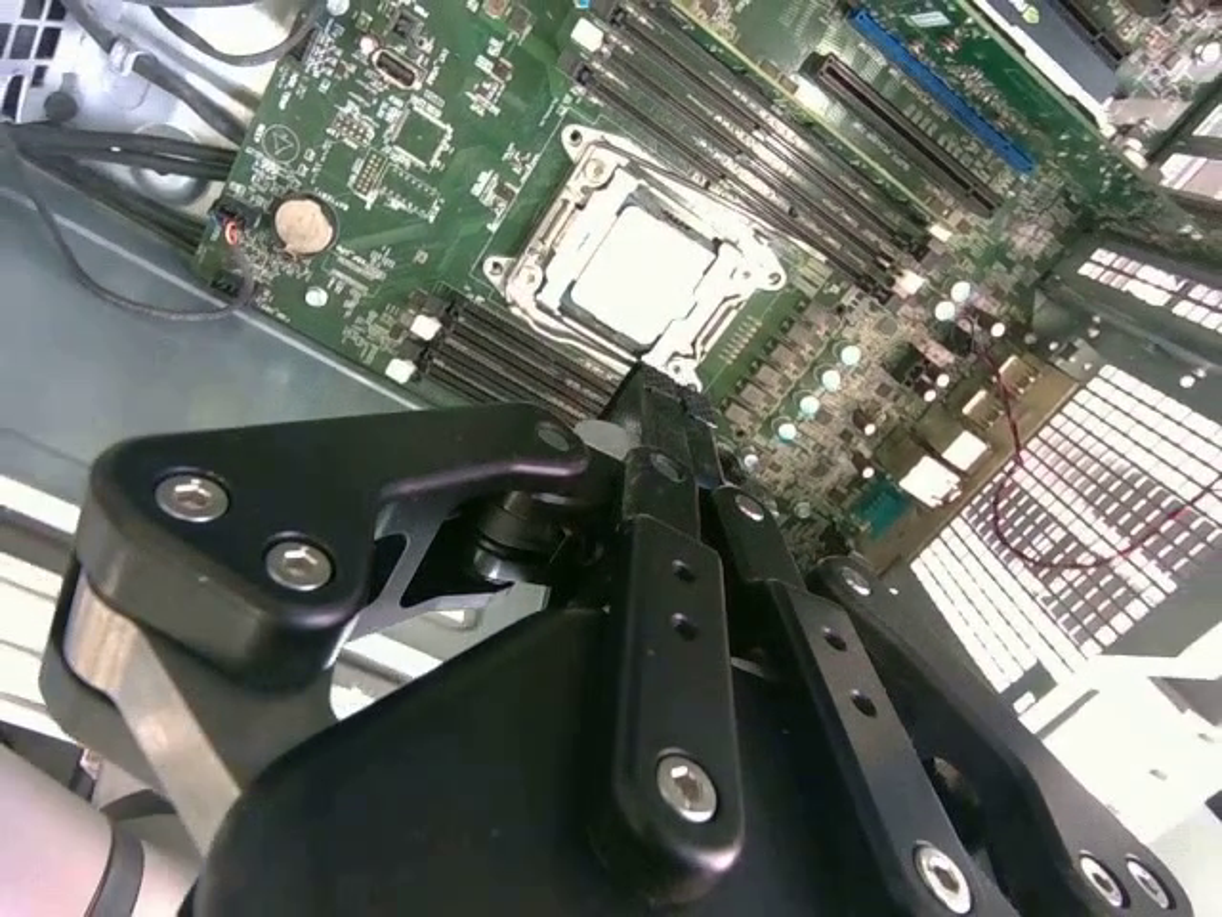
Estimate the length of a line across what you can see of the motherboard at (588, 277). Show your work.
Actual size ≈ 33.3 cm
Opposite edges: (207, 277), (1043, 277)
Size in the image = 1043 − 207 = 836 px
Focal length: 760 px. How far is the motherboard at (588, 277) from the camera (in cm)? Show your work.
Distance = focal length × actual size ÷ size in the image = 760 × 33.3 ÷ 836 = 30.3 cm
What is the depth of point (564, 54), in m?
0.244
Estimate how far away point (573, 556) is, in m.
0.116
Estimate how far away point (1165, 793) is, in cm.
50.2
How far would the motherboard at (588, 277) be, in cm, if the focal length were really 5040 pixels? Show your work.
Distance = focal length × actual size ÷ size in the image = 5040 × 33.3 ÷ 836 = 200.8 cm
